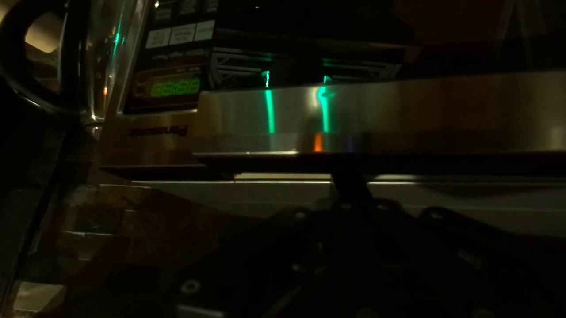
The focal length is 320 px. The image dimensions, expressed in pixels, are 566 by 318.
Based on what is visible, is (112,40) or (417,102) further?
(112,40)

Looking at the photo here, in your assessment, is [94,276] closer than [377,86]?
No

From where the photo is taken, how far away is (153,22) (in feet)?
0.79

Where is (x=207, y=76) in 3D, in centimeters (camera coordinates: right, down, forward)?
(-5.0, -5.4, 20.8)

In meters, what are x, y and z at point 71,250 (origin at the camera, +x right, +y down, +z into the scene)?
(-0.412, 0.174, 0.625)

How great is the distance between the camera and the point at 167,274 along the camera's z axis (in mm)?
575

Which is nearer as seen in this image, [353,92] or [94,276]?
[353,92]

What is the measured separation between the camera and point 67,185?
2.215ft

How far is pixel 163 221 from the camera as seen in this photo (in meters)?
0.61

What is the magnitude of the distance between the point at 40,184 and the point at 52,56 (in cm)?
27.8

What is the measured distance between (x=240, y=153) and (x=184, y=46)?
0.11 m

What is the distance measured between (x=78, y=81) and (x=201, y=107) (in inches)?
12.48

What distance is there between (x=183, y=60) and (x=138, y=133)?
0.06 m

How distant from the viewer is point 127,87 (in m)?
0.23

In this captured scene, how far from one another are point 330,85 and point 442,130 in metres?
0.05

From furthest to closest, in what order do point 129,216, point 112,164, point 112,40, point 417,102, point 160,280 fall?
point 129,216 → point 160,280 → point 112,40 → point 112,164 → point 417,102

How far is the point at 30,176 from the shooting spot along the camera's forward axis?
26.70 inches

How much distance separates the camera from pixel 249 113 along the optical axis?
6.39 inches

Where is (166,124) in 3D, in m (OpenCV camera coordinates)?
(-0.076, -0.023, 0.206)

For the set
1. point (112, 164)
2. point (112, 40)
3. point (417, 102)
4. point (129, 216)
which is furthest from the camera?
point (129, 216)

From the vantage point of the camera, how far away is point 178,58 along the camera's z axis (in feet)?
0.73

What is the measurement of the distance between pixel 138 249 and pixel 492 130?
615 millimetres

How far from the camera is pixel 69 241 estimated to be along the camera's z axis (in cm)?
63.3
